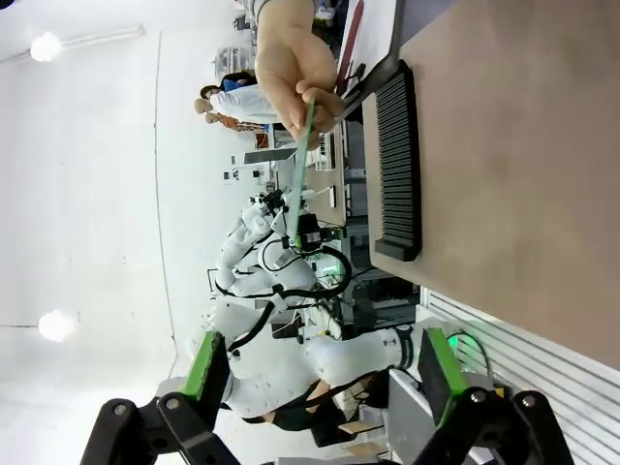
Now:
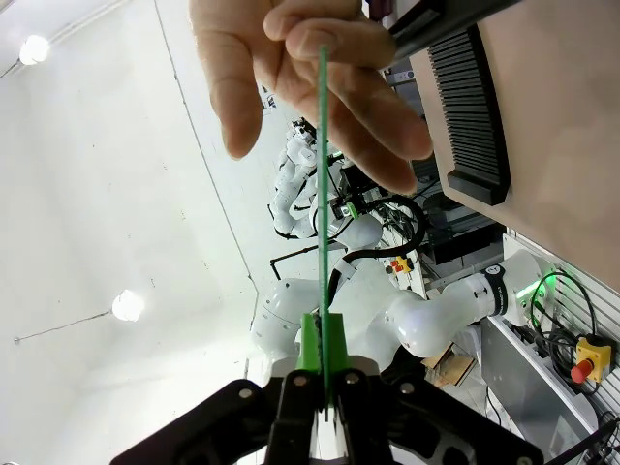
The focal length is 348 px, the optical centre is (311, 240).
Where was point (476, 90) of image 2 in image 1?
[407, 173]
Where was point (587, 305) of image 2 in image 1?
[484, 359]
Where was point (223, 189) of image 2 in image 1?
[168, 245]
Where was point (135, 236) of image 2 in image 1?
[74, 265]
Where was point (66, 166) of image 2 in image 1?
[31, 174]
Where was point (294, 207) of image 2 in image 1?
[235, 270]
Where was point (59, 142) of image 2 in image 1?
[32, 149]
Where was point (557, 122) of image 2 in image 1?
[458, 195]
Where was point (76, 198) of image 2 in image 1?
[30, 208]
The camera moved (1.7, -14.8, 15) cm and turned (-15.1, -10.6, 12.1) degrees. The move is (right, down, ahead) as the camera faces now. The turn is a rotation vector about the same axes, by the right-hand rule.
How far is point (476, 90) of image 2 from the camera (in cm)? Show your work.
Same point in image 1: (407, 173)
Lens distortion: too large to triangulate
Estimated depth ~ 51.5 cm
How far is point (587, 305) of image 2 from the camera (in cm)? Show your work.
Same point in image 1: (484, 359)
Lens distortion: too large to triangulate
Estimated depth ~ 56.9 cm
